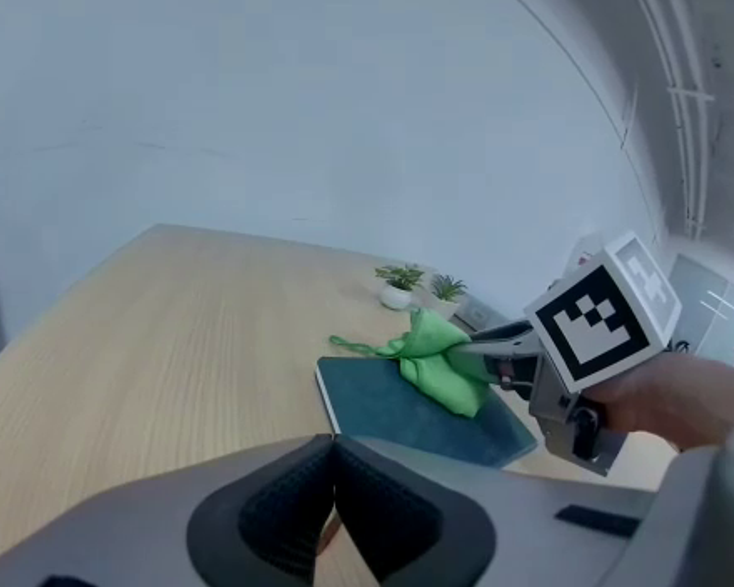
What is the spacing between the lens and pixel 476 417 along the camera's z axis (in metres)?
0.24

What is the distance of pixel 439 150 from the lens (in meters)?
0.91

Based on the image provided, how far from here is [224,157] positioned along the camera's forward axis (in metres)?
0.64

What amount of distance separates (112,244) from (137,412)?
2.679ft

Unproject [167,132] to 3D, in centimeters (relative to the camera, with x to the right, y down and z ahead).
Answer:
(-57.0, -49.4, 54.0)

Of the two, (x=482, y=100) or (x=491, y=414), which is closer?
(x=491, y=414)

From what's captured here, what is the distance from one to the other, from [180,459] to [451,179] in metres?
1.13

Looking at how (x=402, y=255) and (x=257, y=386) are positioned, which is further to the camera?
(x=402, y=255)

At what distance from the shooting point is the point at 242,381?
20.8 cm

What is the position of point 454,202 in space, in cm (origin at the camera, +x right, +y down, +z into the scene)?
(37.0, -38.0, 102.2)

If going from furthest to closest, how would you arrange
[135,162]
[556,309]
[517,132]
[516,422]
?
1. [517,132]
2. [135,162]
3. [516,422]
4. [556,309]

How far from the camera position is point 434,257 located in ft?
3.53

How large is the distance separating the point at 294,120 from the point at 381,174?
340mm

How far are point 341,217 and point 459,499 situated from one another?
0.87 meters

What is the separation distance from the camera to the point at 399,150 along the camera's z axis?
85.0 cm

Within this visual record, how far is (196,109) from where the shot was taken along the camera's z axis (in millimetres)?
550

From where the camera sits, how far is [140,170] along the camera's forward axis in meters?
0.54

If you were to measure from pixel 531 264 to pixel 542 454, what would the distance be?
146.8 centimetres

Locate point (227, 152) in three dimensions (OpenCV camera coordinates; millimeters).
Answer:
(-407, -436, 638)

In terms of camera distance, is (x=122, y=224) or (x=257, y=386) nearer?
(x=257, y=386)

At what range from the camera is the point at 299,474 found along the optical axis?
7.2 cm

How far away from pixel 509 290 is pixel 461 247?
0.53 metres

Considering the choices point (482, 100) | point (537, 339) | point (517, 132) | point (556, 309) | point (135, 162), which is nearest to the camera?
point (556, 309)
